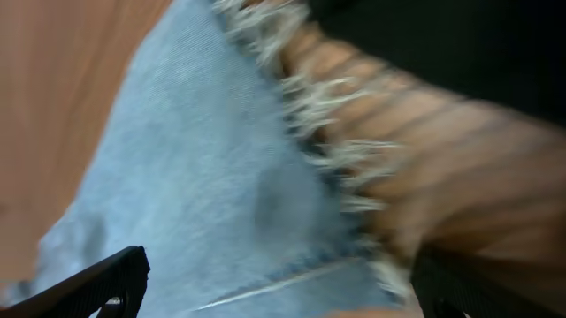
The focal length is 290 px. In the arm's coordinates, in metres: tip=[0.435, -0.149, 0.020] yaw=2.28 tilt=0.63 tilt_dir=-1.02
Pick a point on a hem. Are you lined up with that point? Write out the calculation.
Hem: pixel (311, 112)
Going straight down, the gripper lands at: (324, 222)
Gap right in the picture: about -0.009 m
Gap up in the picture: about 0.045 m
Picture right, in the arm's axes = (cos(yaw), sin(yaw)) = (cos(2.28), sin(2.28)) = (-0.651, 0.759)
Picture up, in the arm's axes = (-sin(yaw), cos(yaw)) = (-0.759, -0.651)
Move = gap right * picture right + gap up * picture up = -0.009 * (-0.651, 0.759) + 0.045 * (-0.759, -0.651) = (-0.028, -0.036) m
New position = tip + move = (0.435, -0.149) + (-0.028, -0.036) = (0.407, -0.185) m
Length of the move = sqrt((-0.028)^2 + (-0.036)^2) = 0.046 m
Lined up (within 0.02 m)? 0.046 >= 0.02, so no
